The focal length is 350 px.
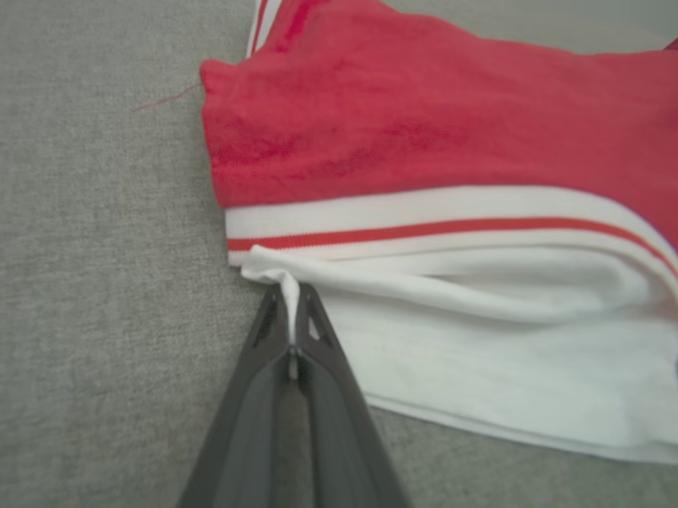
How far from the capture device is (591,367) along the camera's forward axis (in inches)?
4.31

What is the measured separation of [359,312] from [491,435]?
50mm

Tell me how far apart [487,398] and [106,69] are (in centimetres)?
17.9

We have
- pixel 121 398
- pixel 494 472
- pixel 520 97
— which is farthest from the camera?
pixel 520 97

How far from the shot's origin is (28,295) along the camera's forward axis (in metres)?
0.08

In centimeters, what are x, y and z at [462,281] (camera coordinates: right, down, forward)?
(3.4, 0.8, 10.1)

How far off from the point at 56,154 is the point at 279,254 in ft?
0.26

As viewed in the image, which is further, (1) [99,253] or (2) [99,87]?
(2) [99,87]

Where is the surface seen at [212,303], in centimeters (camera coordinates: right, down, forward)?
(-3.4, 1.3, 9.1)

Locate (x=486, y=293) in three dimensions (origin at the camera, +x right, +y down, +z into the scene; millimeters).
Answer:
(40, 11, 98)

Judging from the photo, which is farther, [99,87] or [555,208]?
[99,87]

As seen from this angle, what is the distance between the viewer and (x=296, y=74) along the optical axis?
0.10 metres

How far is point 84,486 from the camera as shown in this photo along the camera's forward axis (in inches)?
2.50

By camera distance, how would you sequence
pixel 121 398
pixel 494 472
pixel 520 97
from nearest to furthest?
1. pixel 121 398
2. pixel 494 472
3. pixel 520 97

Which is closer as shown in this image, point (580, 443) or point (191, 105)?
point (580, 443)

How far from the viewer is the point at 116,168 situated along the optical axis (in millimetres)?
104

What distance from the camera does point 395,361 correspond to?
0.10 meters

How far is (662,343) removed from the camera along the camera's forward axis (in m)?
0.12

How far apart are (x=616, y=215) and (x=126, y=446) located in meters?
0.14

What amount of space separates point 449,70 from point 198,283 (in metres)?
0.10

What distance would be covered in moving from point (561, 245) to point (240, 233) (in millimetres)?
85

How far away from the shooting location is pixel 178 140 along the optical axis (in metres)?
0.12

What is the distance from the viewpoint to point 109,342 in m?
0.08
